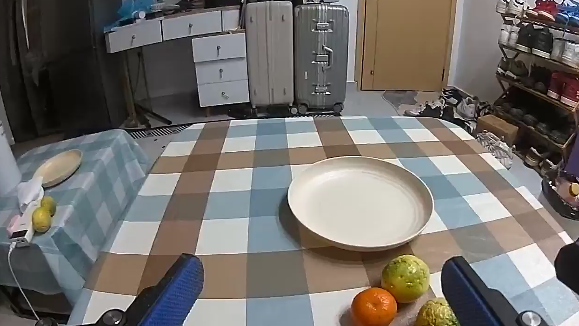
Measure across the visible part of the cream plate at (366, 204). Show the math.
Physical size ≈ 19.6 cm
Edge pixels: (288, 197), (432, 209)
Size in the image = √((432 − 288)² + (209 − 197)²) = 144 px
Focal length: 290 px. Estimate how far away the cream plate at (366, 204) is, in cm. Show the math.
Depth = focal length × physical size / size in the image = 290 × 19.6 / 144 = 39.5 cm
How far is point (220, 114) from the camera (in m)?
1.850
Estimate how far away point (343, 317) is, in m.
0.253
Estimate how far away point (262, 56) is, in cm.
165.9
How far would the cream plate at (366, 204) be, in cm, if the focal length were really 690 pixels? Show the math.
Depth = focal length × physical size / size in the image = 690 × 19.6 / 144 = 93.9 cm
